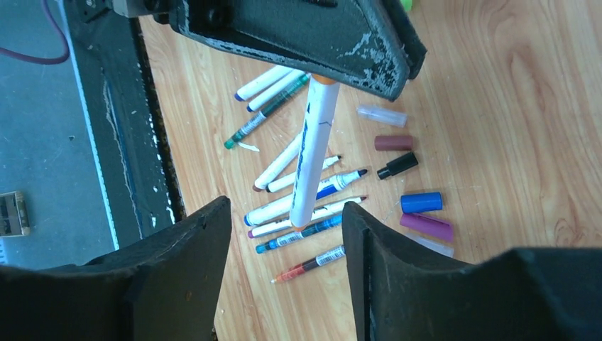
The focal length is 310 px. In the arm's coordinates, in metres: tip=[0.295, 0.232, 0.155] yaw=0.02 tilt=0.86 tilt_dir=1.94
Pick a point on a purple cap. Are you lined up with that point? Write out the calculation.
Purple cap: at (425, 224)
Going straight down, the gripper lands at: (349, 177)
Gap right in the image: about 0.064 m
Gap up in the image: about -0.037 m
Image right, in the arm's axes = (cos(yaw), sin(yaw)) = (cos(0.02), sin(0.02)) = (1.000, 0.020)
Image up, in the arm's axes = (-sin(yaw), cos(yaw)) = (-0.020, 1.000)
Move = gap right * image right + gap up * image up = 0.064 * (1.000, 0.020) + (-0.037) * (-0.020, 1.000) = (0.065, -0.036) m
Goal = tip + move = (0.295, 0.232) + (0.065, -0.036) = (0.360, 0.196) m
Distance to move = sqrt(0.065^2 + (-0.036)^2) = 0.074 m
Lined up (within 0.02 m)? 0.074 >= 0.02, so no
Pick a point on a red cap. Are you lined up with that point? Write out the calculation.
Red cap: at (397, 142)
Going straight down, the gripper lands at: (349, 177)
Gap right in the image: about 0.042 m
Gap up in the image: about 0.030 m
Image right, in the arm's axes = (cos(yaw), sin(yaw)) = (cos(0.02), sin(0.02)) = (1.000, 0.020)
Image up, in the arm's axes = (-sin(yaw), cos(yaw)) = (-0.020, 1.000)
Move = gap right * image right + gap up * image up = 0.042 * (1.000, 0.020) + 0.030 * (-0.020, 1.000) = (0.041, 0.031) m
Goal = tip + move = (0.295, 0.232) + (0.041, 0.031) = (0.336, 0.263) m
Distance to move = sqrt(0.041^2 + 0.031^2) = 0.051 m
Lined up (within 0.02 m)? 0.051 >= 0.02, so no
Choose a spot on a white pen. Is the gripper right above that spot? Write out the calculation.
White pen: at (285, 181)
Going straight down, the gripper lands at: (349, 177)
Gap right in the image: about -0.066 m
Gap up in the image: about -0.008 m
Image right, in the arm's axes = (cos(yaw), sin(yaw)) = (cos(0.02), sin(0.02)) = (1.000, 0.020)
Image up, in the arm's axes = (-sin(yaw), cos(yaw)) = (-0.020, 1.000)
Move = gap right * image right + gap up * image up = -0.066 * (1.000, 0.020) + (-0.008) * (-0.020, 1.000) = (-0.066, -0.009) m
Goal = tip + move = (0.295, 0.232) + (-0.066, -0.009) = (0.229, 0.223) m
Distance to move = sqrt((-0.066)^2 + (-0.009)^2) = 0.067 m
Lined up (within 0.02 m)? 0.067 >= 0.02, so no
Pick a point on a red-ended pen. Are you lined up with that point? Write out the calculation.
Red-ended pen: at (335, 253)
Going straight down, the gripper lands at: (349, 177)
Gap right in the image: about -0.013 m
Gap up in the image: about -0.074 m
Image right, in the arm's axes = (cos(yaw), sin(yaw)) = (cos(0.02), sin(0.02)) = (1.000, 0.020)
Image up, in the arm's axes = (-sin(yaw), cos(yaw)) = (-0.020, 1.000)
Move = gap right * image right + gap up * image up = -0.013 * (1.000, 0.020) + (-0.074) * (-0.020, 1.000) = (-0.012, -0.074) m
Goal = tip + move = (0.295, 0.232) + (-0.012, -0.074) = (0.283, 0.158) m
Distance to move = sqrt((-0.012)^2 + (-0.074)^2) = 0.075 m
Lined up (within 0.02 m)? 0.075 >= 0.02, so no
